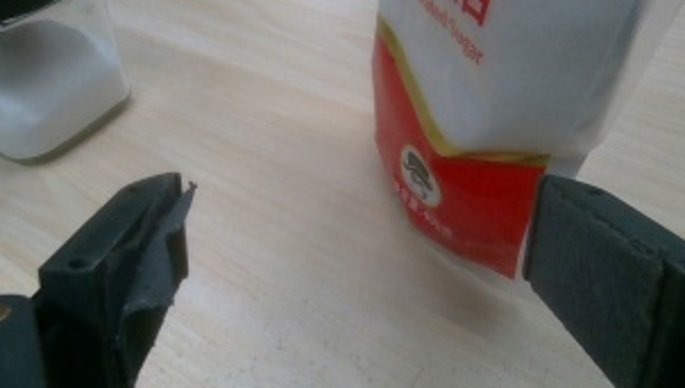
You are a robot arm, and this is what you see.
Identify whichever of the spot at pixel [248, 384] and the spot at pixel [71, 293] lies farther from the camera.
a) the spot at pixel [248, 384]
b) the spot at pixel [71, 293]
a)
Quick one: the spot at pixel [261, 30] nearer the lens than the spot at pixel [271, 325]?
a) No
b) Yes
a)
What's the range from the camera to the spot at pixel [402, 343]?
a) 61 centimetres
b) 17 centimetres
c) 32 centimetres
b)
